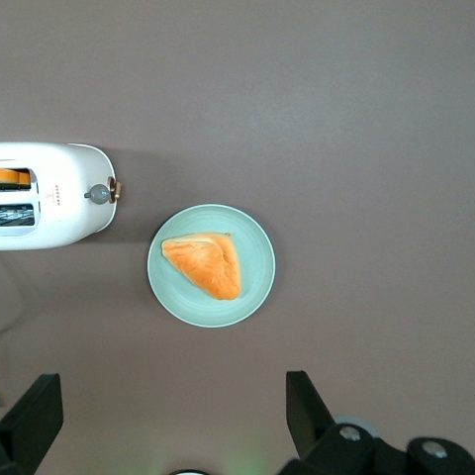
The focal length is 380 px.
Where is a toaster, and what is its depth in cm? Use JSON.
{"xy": [68, 200], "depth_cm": 44.4}
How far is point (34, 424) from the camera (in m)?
0.116
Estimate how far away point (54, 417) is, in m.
0.134
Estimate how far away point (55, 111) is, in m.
0.582
